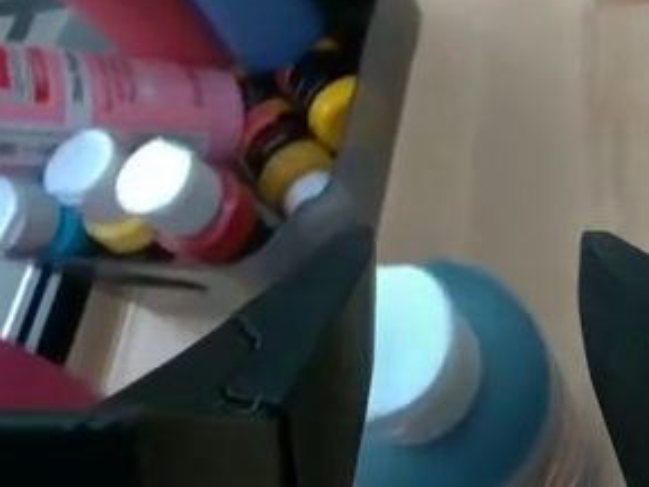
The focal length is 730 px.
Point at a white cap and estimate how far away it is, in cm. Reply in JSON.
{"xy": [427, 348], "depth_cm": 11.6}
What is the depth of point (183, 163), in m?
0.230
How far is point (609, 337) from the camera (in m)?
0.092
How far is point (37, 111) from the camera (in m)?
0.256
